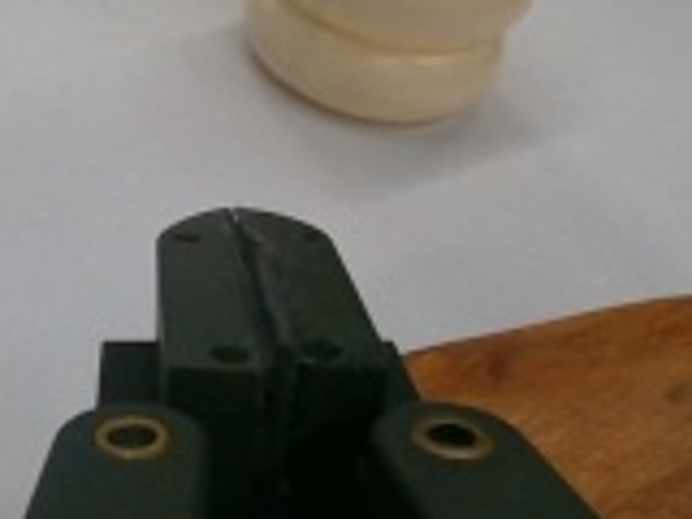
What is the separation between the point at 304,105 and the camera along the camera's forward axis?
0.371 m

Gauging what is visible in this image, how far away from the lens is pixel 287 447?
8.4 centimetres

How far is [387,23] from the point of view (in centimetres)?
34.0

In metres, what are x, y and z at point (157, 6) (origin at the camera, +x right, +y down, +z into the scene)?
(-0.081, -0.109, 0.398)

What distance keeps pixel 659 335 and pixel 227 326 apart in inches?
7.11

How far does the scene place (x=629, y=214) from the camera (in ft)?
1.230

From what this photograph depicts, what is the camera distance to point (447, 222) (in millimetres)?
341

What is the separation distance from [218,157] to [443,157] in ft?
0.289

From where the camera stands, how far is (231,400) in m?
0.081

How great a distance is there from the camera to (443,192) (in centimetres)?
35.4

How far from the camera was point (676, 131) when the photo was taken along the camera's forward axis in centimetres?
42.9

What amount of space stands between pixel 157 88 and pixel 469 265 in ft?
0.434

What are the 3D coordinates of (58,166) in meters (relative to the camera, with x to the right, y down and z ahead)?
(-0.097, -0.032, 0.305)

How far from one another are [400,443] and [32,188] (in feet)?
0.805

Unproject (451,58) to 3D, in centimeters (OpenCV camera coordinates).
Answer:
(3.6, -7.3, 36.0)

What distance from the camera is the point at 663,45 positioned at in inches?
19.22

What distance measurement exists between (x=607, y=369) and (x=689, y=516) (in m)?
0.039

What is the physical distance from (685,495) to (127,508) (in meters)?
0.169
